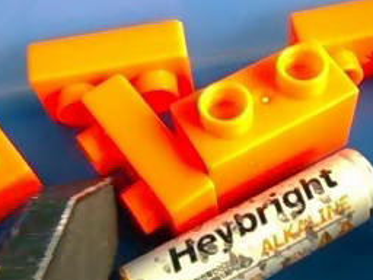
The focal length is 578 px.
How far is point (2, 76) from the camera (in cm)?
12.1
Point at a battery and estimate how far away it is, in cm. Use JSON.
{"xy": [254, 219], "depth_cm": 10.4}
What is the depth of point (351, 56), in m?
0.116
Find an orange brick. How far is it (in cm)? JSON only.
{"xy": [271, 111], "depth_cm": 10.2}
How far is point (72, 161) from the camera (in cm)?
11.9
